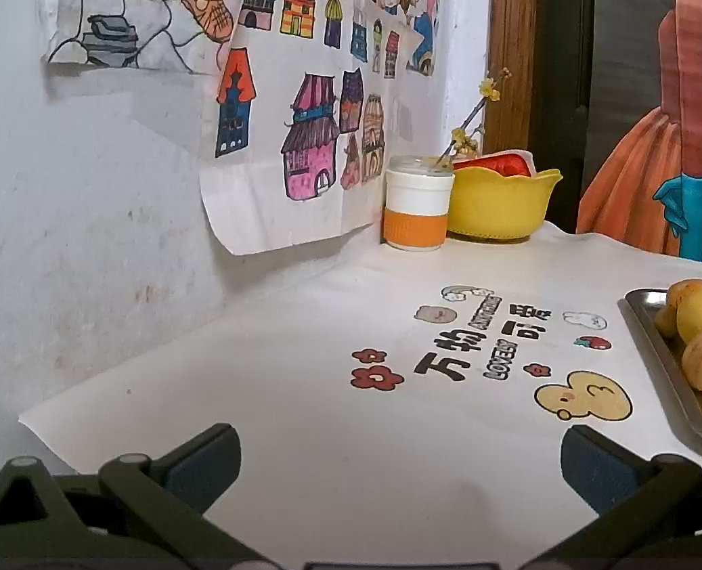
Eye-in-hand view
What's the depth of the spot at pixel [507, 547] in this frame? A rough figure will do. It's 16 cm away.
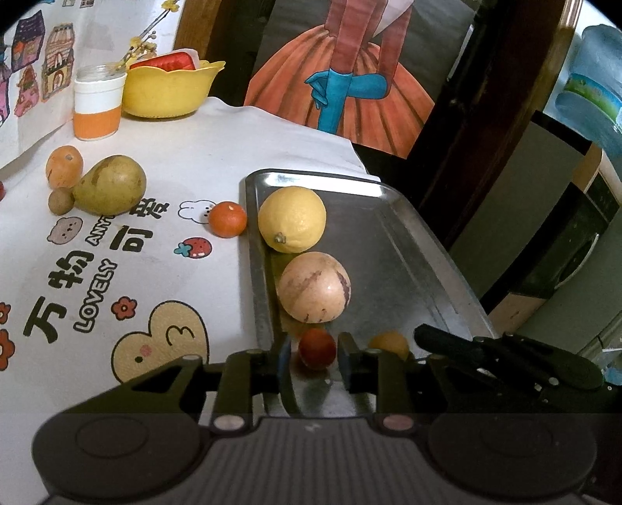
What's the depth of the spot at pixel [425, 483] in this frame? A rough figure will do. It's 4 cm away.
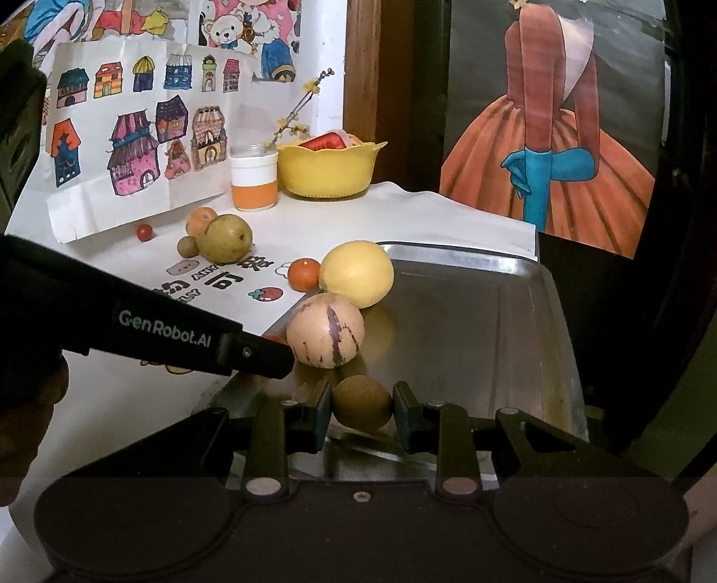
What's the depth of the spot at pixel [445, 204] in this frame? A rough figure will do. It's 59 cm away.
